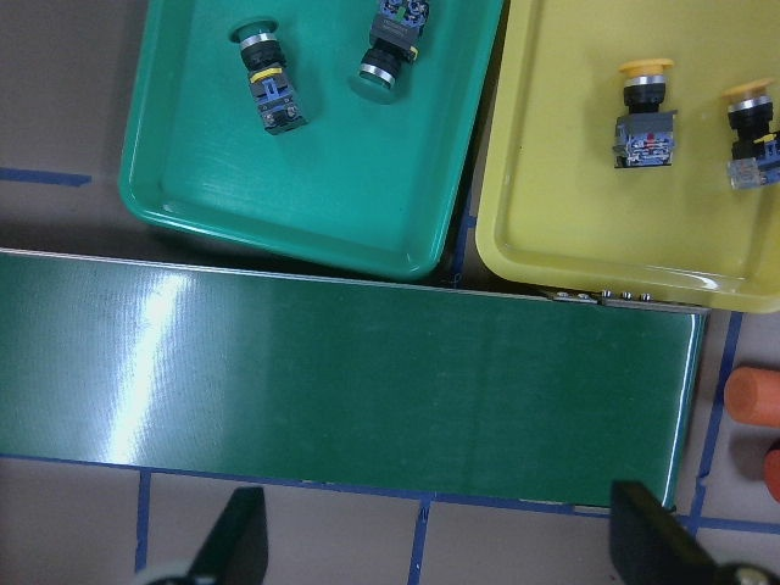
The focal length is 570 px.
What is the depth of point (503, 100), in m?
0.42
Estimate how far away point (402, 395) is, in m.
0.41
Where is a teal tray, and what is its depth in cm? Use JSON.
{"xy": [354, 189], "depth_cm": 45.4}
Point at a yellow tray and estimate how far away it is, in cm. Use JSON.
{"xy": [567, 219], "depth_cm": 45.7}
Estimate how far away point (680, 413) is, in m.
0.41
